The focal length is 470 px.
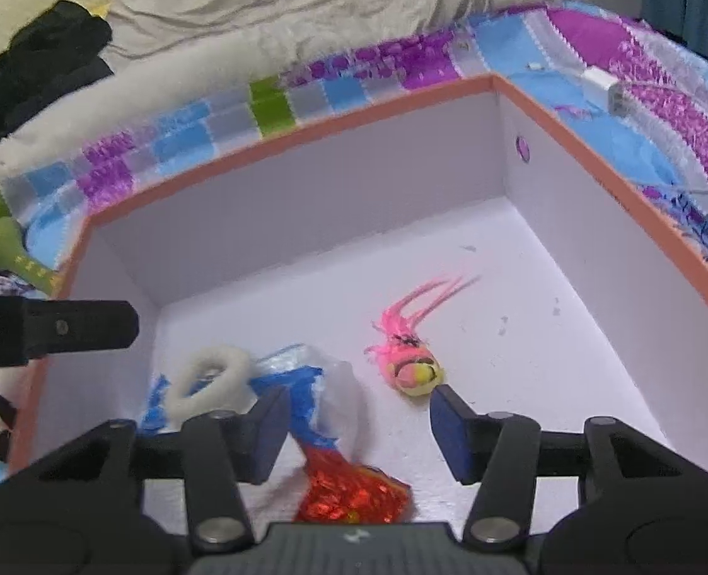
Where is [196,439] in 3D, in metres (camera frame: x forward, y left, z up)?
(0.082, 0.030, -0.029)

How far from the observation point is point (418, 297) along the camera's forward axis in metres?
0.338

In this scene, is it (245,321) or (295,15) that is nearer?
(245,321)

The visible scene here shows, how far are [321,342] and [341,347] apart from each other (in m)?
0.016

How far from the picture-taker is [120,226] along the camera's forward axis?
334mm

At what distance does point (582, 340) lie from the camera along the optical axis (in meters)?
0.277

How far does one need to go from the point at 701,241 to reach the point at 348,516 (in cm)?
32.4

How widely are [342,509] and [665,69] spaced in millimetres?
562

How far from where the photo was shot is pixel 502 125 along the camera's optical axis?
0.333m

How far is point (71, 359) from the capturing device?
259 millimetres

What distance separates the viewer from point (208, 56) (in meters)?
0.584

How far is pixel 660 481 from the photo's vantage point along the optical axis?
0.059 metres

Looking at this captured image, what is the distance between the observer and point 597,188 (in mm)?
226

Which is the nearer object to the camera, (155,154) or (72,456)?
(72,456)

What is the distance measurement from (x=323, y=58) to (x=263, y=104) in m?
0.115

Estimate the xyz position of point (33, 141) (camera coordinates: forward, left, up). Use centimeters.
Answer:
(60.1, 51.8, 23.4)

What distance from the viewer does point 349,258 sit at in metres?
0.381

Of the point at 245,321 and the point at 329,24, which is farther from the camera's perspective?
the point at 329,24

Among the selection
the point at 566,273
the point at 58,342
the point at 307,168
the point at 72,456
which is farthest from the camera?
the point at 307,168

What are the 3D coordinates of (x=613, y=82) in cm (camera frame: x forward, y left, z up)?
(41.2, -27.7, 21.9)

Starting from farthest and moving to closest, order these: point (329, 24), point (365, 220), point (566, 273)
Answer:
1. point (329, 24)
2. point (365, 220)
3. point (566, 273)

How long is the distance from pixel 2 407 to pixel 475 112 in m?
0.466

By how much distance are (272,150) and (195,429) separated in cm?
26.9
